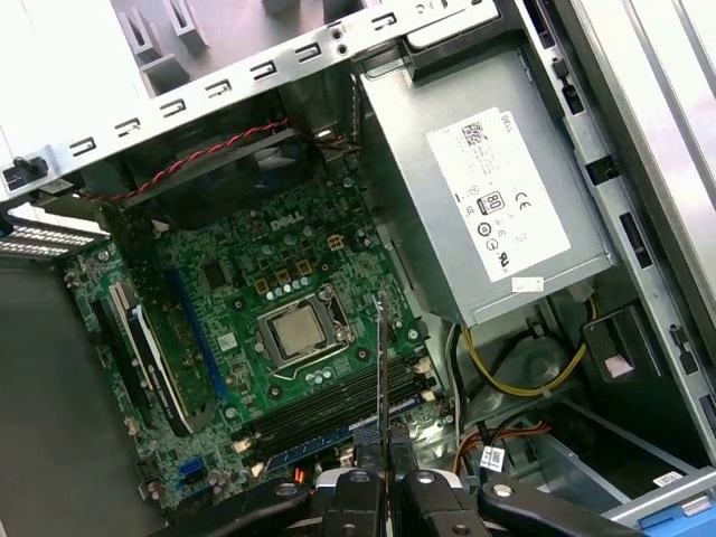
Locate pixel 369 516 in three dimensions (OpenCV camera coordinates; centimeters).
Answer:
(0.3, 5.1, 9.2)

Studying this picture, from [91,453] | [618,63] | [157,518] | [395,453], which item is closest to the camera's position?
[395,453]

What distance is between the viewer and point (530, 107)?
214mm

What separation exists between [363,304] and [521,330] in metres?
0.132

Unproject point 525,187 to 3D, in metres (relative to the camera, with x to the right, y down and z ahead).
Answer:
(0.082, -0.041, 0.213)

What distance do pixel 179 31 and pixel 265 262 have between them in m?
0.194

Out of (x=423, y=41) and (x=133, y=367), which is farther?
(x=133, y=367)

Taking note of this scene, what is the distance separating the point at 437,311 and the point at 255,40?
273 mm

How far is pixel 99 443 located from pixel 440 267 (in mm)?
277

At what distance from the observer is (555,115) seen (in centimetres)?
21.0

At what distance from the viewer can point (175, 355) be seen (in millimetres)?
293

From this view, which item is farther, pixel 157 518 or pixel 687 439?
pixel 157 518

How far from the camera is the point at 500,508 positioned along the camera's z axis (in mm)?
97

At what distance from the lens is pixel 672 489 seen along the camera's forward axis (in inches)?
8.01

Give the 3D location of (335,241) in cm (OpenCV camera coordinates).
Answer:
(-1.6, -2.5, 34.6)

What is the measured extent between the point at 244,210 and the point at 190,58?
5.36 inches

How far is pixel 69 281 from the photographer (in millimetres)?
350

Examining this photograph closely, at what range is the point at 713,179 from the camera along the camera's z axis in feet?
0.648

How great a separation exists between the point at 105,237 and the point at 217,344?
12.2cm

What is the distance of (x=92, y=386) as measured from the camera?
0.334 m

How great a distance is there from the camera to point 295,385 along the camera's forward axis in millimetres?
350

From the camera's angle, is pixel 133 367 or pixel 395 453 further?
pixel 133 367

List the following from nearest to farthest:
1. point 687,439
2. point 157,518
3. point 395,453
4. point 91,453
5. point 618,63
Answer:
point 395,453, point 618,63, point 687,439, point 91,453, point 157,518
